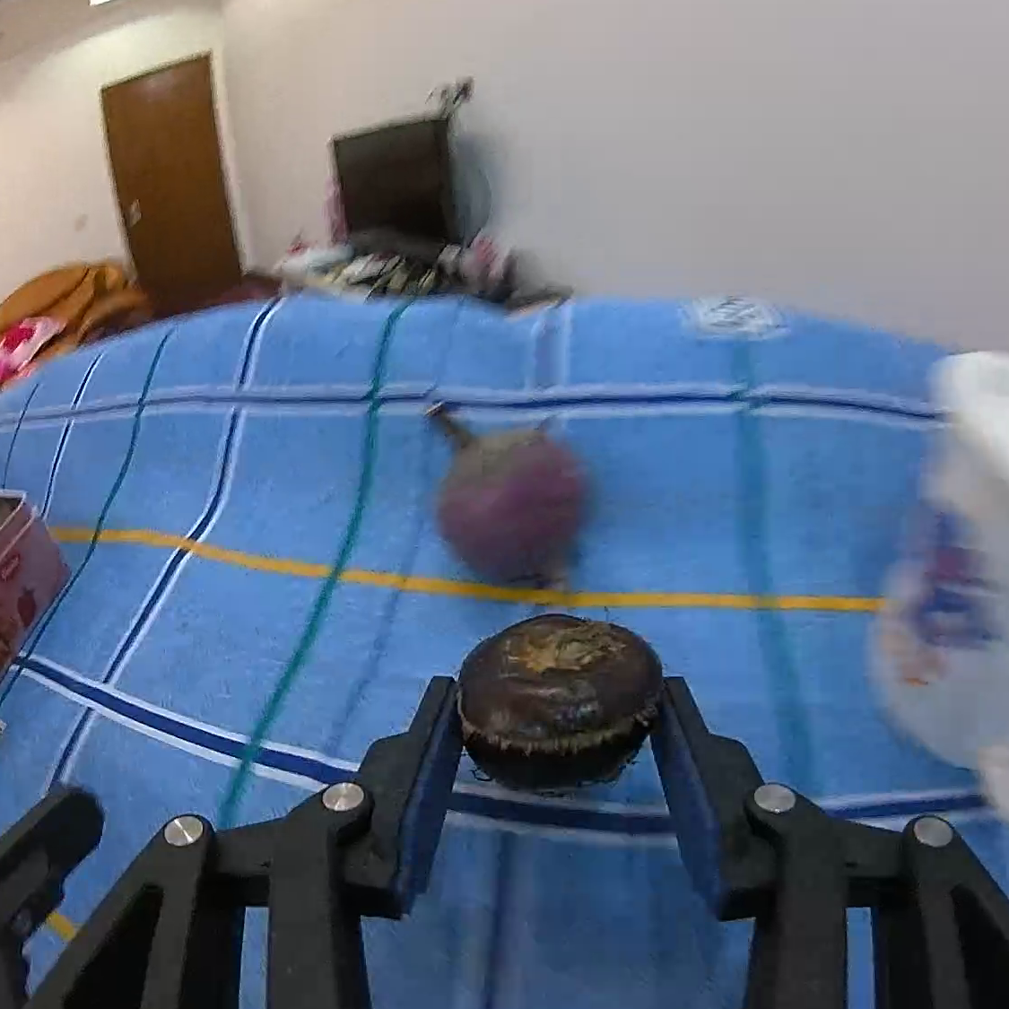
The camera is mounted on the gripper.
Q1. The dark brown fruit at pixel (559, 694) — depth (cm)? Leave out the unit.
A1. 10.1

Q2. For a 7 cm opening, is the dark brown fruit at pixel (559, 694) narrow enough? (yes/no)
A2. yes

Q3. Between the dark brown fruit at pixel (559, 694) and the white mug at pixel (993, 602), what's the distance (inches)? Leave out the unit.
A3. 4.2

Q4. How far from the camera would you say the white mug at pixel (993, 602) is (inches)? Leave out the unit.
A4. 4.0

